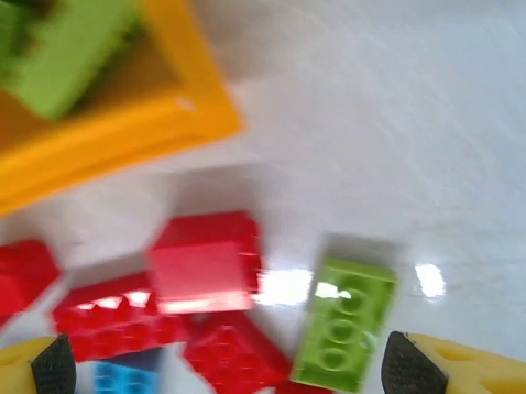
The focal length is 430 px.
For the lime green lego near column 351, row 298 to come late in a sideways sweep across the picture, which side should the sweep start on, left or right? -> left
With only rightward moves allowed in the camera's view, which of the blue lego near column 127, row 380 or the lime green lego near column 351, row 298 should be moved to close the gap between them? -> the blue lego
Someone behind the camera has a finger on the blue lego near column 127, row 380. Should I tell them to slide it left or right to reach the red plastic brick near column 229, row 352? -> right
